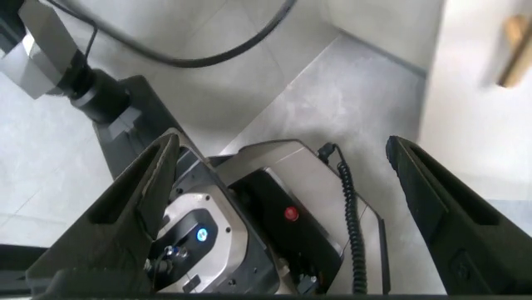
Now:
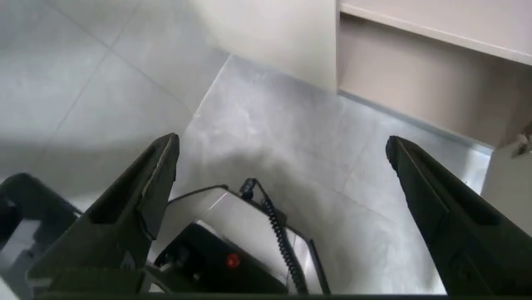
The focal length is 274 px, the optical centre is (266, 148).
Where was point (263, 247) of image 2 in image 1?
[327, 210]
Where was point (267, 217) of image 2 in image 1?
[339, 181]
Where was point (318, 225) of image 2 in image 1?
[389, 224]
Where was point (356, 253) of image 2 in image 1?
[428, 268]
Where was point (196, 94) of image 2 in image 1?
[295, 64]
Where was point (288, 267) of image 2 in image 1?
[349, 238]
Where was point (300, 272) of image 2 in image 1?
[361, 246]
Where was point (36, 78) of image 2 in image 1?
[173, 1]
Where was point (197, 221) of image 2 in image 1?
[266, 168]
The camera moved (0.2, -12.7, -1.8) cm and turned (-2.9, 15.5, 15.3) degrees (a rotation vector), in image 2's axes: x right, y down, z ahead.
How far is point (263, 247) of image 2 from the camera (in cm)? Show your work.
In image 1: (327, 210)
Lens distortion: small
Corrected for the turn = (327, 210) rotated by (2.9, -15.5, -15.3) degrees = (264, 186)
Parallax in y = 186 - 247 = -61 px
Pixels from centre = 186 - 148 = 38 px
Depth = (focal length * move down - pixels from centre * move ahead) / parallax = (274 * (-12.7) - 38 * (-1.8)) / (-61) = (-3479.8 - (-68.4)) / (-61) = -3411.4 / (-61) = 55.9 cm
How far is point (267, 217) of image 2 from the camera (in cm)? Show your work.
In image 1: (339, 181)
Lens distortion: small
Corrected for the turn = (339, 181) rotated by (2.9, -15.5, -15.3) degrees = (268, 156)
Parallax in y = 156 - 217 = -61 px
Pixels from centre = 156 - 148 = 8 px
Depth = (focal length * move down - pixels from centre * move ahead) / parallax = (274 * (-12.7) - 8 * (-1.8)) / (-61) = (-3479.8 - (-14.4)) / (-61) = -3465.4 / (-61) = 56.8 cm
